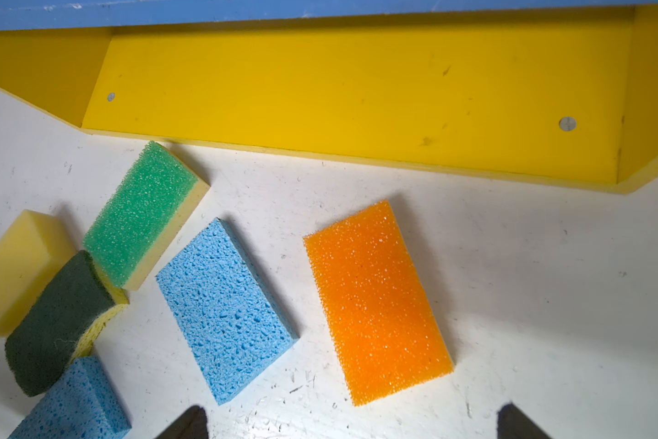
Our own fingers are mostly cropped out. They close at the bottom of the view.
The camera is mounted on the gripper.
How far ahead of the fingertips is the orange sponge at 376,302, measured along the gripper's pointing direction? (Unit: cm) 10.7 cm ahead.
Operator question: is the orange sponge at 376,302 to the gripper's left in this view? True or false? False
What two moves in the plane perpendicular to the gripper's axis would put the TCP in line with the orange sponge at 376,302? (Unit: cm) Move the gripper 1.8 cm right and 3.8 cm down.
